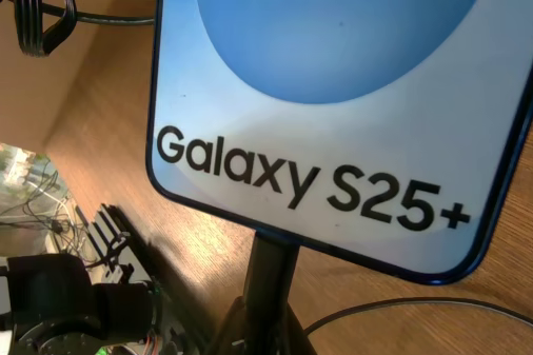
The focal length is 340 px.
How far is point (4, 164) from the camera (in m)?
2.224
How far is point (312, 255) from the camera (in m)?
0.314
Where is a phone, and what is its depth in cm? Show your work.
Position in the image: (343, 109)
Endpoints: (147, 142), (522, 142)
Size in pixels = 522 - 147 = 375 px
Real size ~ 7.4 cm
Distance from the camera = focal length * real size / size in pixels = 340 * 7.4 / 375 = 6.7 cm
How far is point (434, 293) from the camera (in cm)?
25.0
